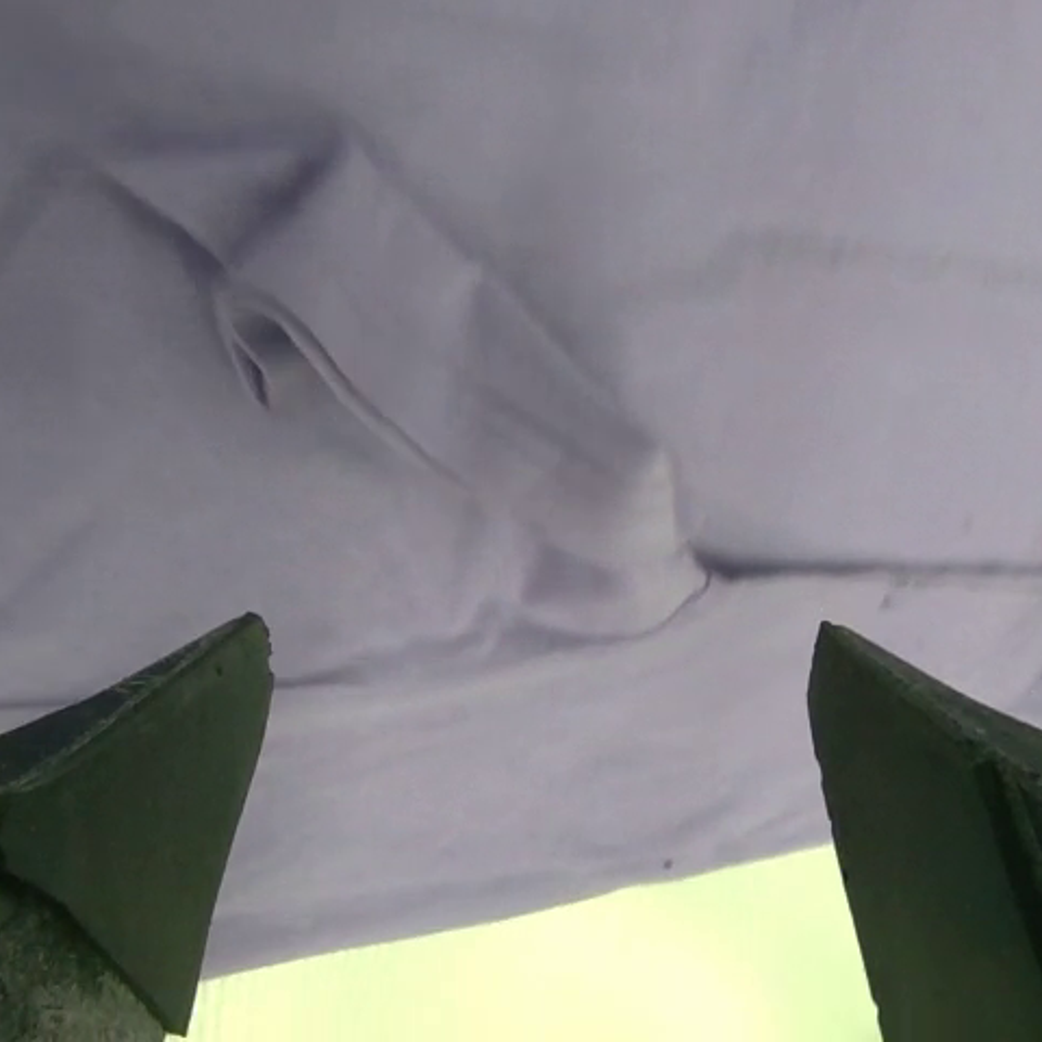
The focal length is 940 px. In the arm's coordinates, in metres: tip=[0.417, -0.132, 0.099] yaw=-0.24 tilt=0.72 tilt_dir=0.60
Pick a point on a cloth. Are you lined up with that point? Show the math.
Cloth: pixel (543, 341)
Spot straight below the gripper: (337, 474)
Offset right in the picture ≈ 0.056 m
Offset up in the picture ≈ 0.028 m
Picture right, in the arm's axes = (cos(yaw), sin(yaw)) = (cos(-0.24), sin(-0.24)) = (0.971, -0.238)
Picture up, in the arm's axes = (-sin(yaw), cos(yaw)) = (0.238, 0.971)
Move = offset right × picture right + offset up × picture up = 0.056 × (0.971, -0.238) + 0.028 × (0.238, 0.971) = (0.061, 0.014) m
New position = tip + move = (0.417, -0.132) + (0.061, 0.014) = (0.478, -0.118) m
Distance to move = √(0.061² + 0.014²) = 0.063 m
Lined up (within 0.02 m)? 0.063 ≥ 0.02, so no
